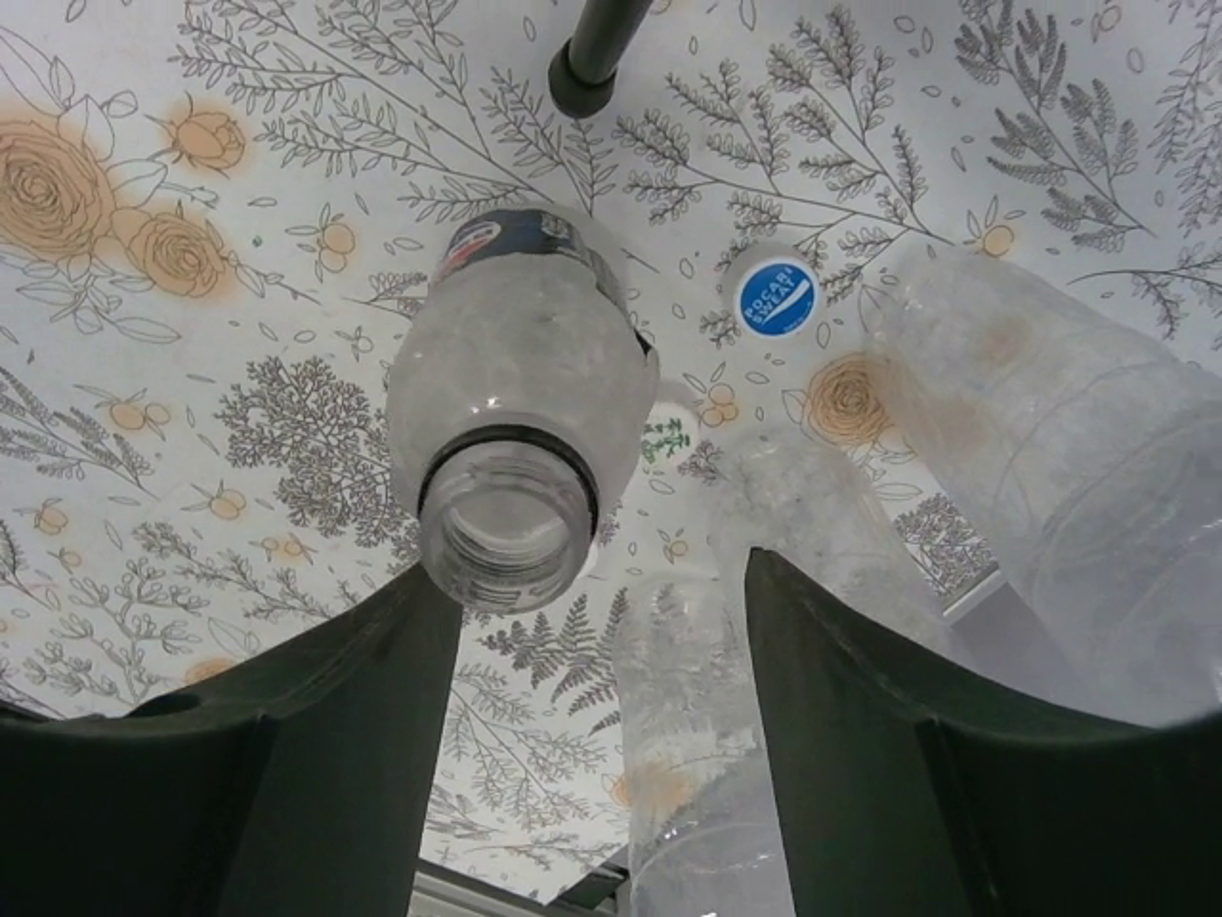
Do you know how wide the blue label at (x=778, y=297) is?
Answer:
2.5 cm
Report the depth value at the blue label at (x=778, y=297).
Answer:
24.4 cm
